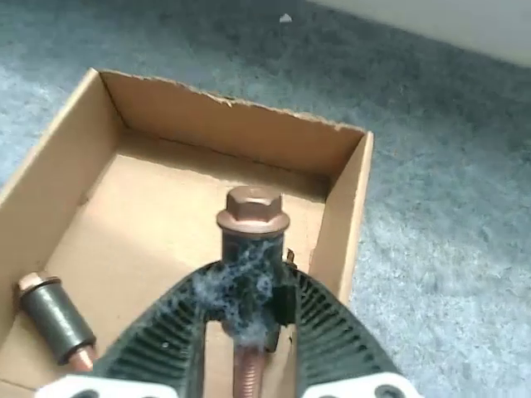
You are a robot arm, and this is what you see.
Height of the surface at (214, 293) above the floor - 0.09 m.
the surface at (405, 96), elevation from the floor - 0.00 m.
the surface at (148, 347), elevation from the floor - 0.10 m.
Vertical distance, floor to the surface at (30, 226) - 0.03 m.
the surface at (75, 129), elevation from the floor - 0.04 m.
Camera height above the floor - 0.20 m.
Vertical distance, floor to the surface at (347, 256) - 0.05 m.
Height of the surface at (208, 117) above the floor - 0.03 m.
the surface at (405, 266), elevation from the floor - 0.00 m.
